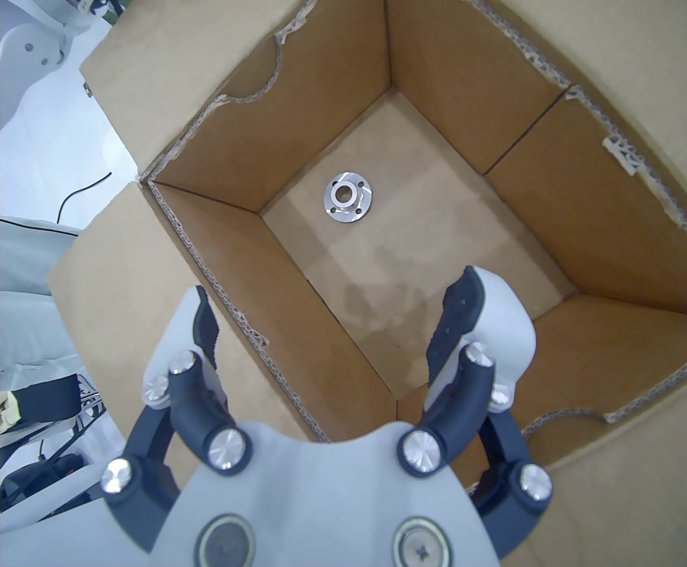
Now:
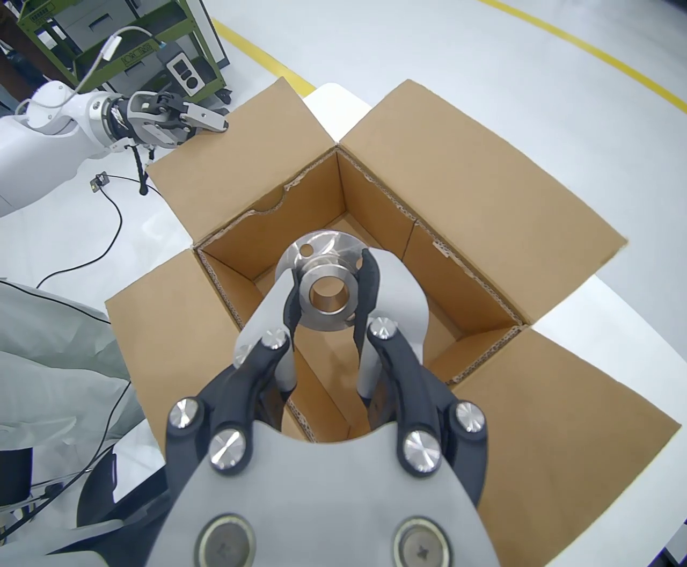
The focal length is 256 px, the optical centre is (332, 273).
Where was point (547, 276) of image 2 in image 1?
out of view
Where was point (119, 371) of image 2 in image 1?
hidden
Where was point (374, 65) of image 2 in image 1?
out of view
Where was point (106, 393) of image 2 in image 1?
hidden
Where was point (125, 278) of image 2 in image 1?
hidden
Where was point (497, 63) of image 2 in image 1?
out of view
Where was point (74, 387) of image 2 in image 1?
hidden
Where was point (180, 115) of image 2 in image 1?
out of view
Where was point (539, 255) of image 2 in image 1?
out of view
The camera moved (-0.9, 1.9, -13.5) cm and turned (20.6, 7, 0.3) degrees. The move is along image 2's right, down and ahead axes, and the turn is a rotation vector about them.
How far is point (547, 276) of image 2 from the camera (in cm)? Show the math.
Same point in image 1: out of view, so can't triangulate
Depth by eye ≈ 23.6 cm
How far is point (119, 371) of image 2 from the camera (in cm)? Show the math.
Same point in image 1: hidden, so can't triangulate
Depth by eye ≈ 72.3 cm
